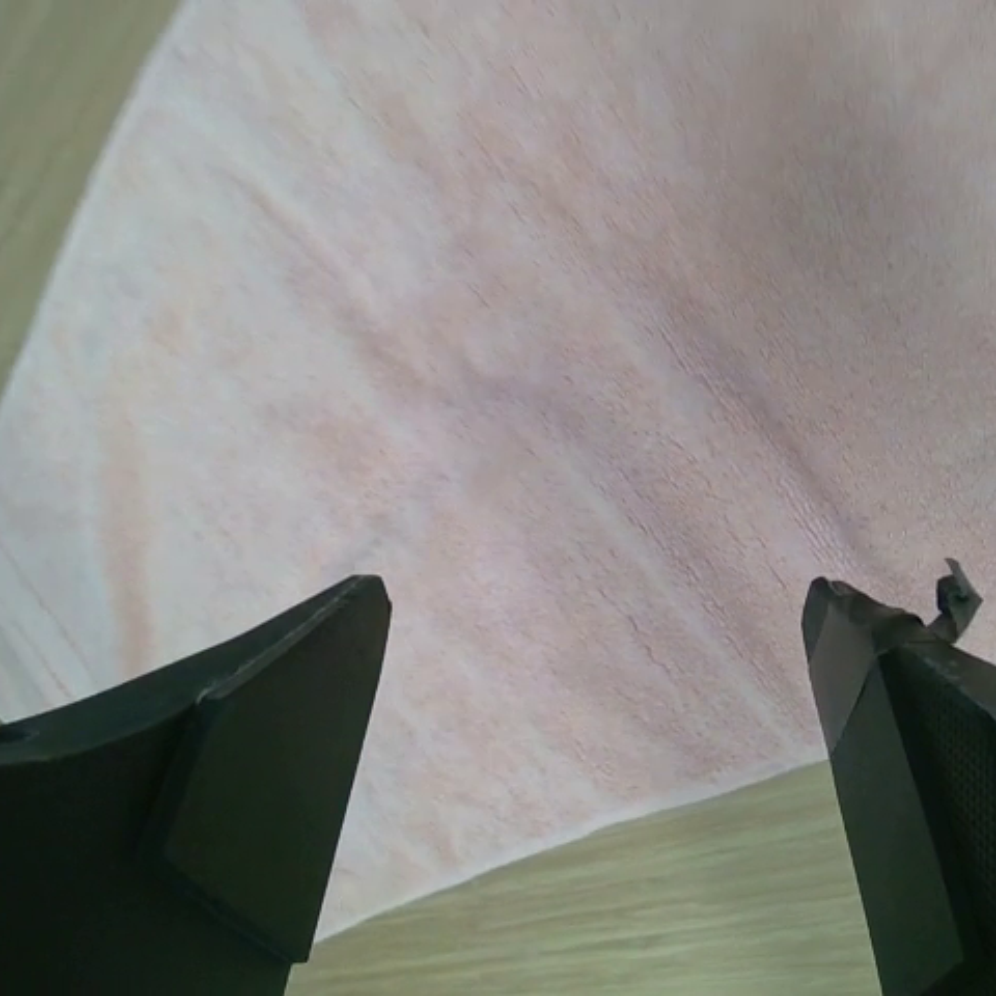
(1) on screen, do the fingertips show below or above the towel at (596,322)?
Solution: below
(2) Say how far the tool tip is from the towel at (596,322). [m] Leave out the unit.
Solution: 0.135
